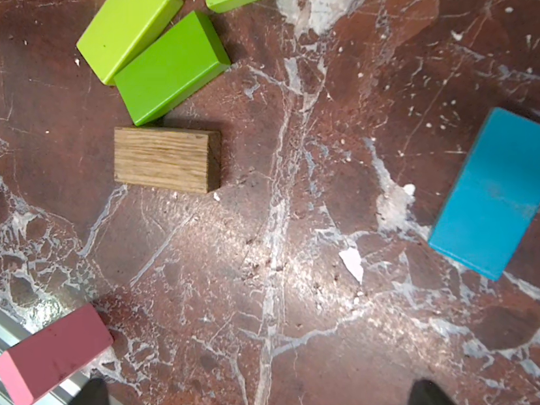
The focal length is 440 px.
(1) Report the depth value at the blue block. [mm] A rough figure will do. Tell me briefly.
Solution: 175 millimetres from the camera.
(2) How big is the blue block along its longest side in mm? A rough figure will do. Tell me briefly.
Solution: About 60 millimetres, I think.
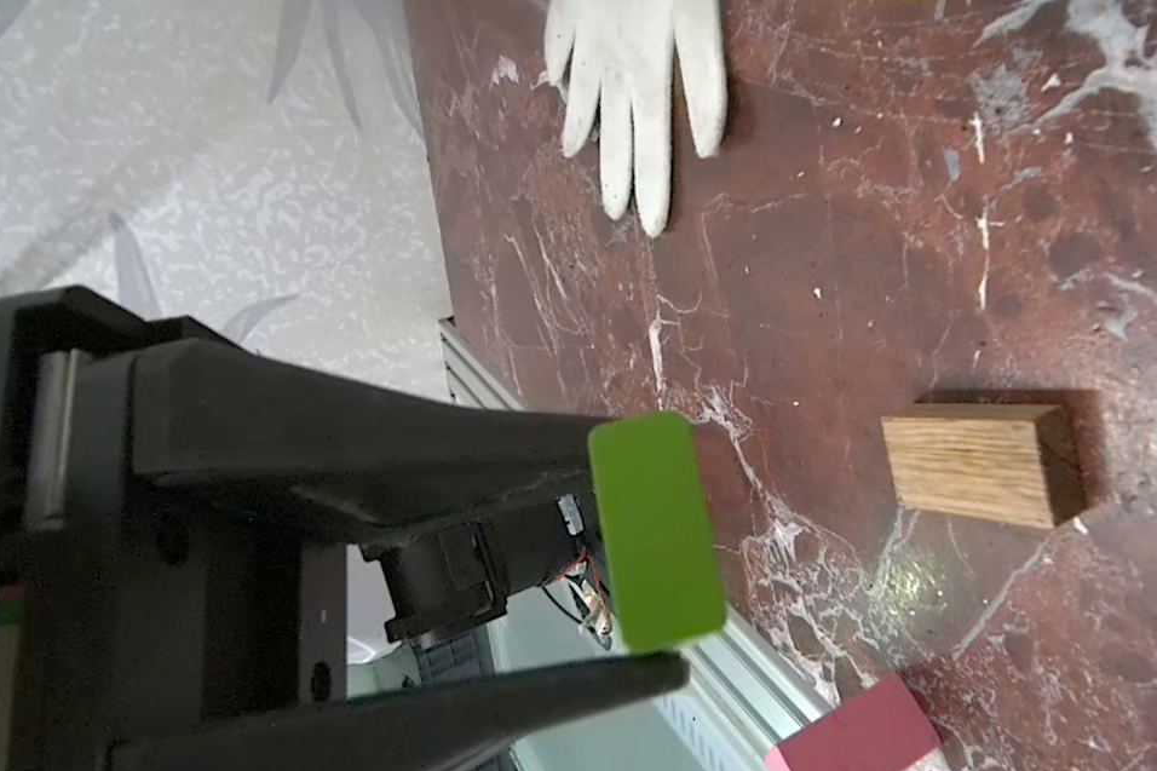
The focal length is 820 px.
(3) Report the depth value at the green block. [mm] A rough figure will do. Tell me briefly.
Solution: 111 millimetres from the camera.
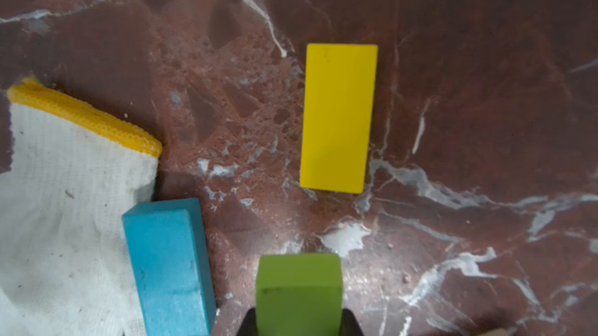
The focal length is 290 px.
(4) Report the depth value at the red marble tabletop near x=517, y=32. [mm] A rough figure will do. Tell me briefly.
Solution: 100 millimetres from the camera.
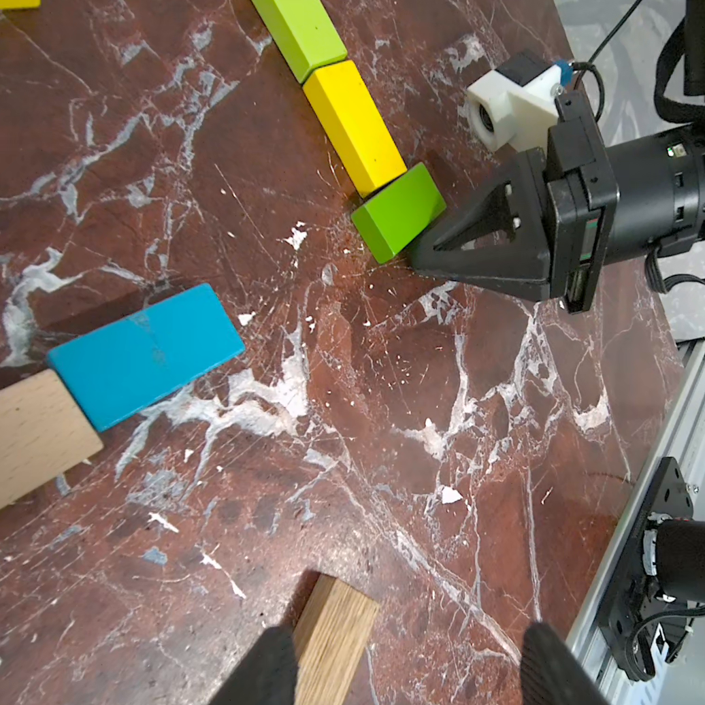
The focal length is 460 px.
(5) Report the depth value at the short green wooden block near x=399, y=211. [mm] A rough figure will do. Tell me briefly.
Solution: 259 millimetres from the camera.
